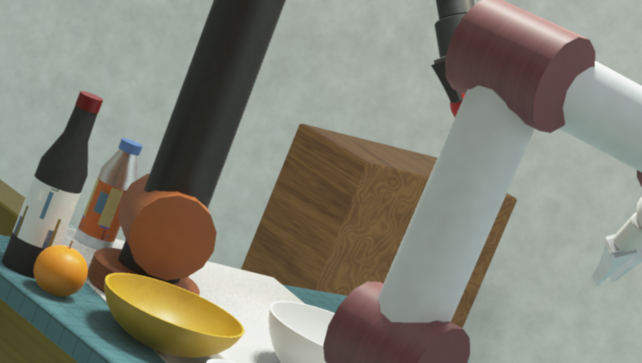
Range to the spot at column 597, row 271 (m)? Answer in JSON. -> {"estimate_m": 2.46}
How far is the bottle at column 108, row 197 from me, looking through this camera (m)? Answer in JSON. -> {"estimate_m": 2.80}
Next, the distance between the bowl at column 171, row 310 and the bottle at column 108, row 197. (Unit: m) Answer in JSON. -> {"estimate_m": 0.28}
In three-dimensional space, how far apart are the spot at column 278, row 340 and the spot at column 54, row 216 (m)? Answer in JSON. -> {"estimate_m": 0.31}
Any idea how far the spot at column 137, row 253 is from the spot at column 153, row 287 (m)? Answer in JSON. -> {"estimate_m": 0.05}
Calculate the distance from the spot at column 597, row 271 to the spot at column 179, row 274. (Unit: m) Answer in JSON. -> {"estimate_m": 0.52}
